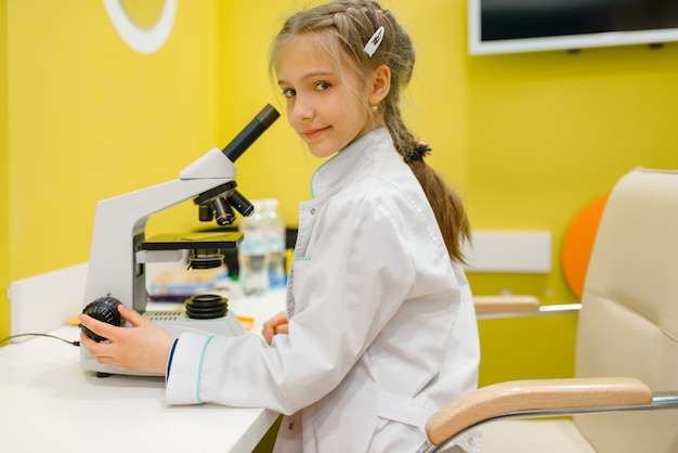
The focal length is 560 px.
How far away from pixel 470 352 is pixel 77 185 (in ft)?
3.02

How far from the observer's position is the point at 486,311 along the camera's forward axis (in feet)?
4.38

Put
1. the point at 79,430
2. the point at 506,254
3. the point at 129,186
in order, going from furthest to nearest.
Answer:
1. the point at 506,254
2. the point at 129,186
3. the point at 79,430

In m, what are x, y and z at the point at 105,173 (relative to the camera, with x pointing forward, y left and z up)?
(1.36, 0.57, 0.13)

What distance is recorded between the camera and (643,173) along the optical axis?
111 cm

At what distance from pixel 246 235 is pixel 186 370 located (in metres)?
0.90

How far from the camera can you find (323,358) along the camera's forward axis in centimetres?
75

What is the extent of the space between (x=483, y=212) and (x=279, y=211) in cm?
70

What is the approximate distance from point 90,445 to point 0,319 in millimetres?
552

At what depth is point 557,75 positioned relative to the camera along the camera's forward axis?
1.77m

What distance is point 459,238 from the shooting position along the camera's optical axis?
3.80 ft

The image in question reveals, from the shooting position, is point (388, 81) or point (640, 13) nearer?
point (388, 81)

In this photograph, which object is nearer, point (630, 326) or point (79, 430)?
point (79, 430)

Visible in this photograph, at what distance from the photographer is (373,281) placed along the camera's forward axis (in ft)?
2.51

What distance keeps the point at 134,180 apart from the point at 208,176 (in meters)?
0.67

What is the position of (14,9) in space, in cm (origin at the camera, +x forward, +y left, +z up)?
(105, 61, 41)

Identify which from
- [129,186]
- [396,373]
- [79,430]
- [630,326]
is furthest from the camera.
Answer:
[129,186]

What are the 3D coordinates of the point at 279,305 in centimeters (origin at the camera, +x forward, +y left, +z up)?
(144, 15, -20)

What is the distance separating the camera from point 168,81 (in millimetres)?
1669

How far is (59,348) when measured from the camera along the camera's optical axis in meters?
1.04

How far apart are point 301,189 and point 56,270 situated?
94 centimetres

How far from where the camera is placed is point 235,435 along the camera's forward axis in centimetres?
69

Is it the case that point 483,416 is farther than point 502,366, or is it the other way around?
point 502,366
